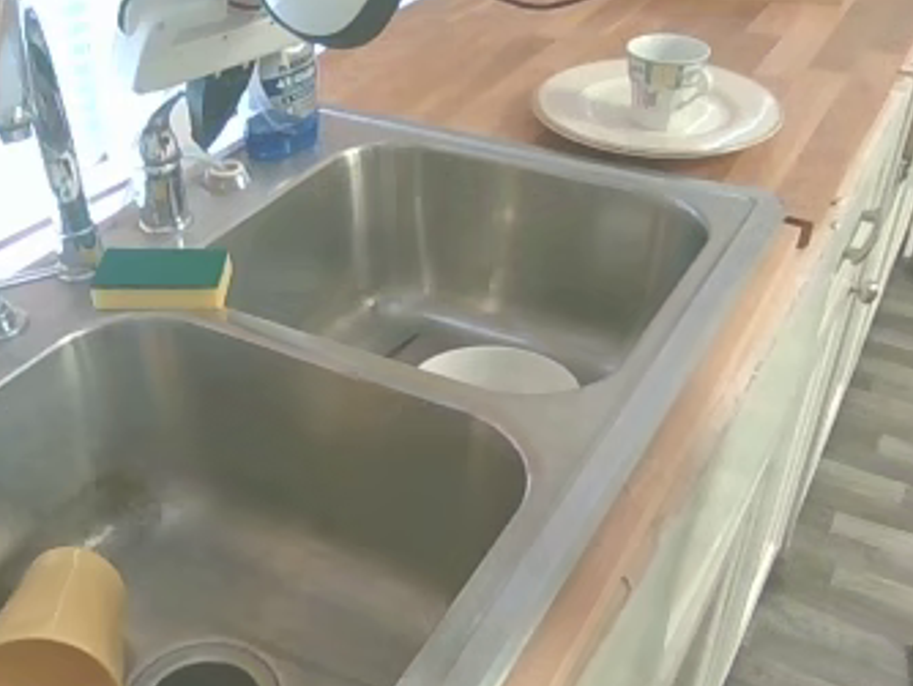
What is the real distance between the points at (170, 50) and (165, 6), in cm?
3.9
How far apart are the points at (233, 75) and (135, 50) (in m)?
0.12
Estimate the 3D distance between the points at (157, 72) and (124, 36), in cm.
3.5
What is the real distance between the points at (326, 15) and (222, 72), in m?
0.23
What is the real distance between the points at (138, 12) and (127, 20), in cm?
0.9
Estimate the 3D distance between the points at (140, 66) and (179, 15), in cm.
4.6
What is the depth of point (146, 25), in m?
0.73
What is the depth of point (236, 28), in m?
0.80
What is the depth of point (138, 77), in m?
0.76
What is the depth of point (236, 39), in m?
0.81
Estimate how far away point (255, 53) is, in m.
0.83
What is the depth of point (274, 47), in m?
0.84
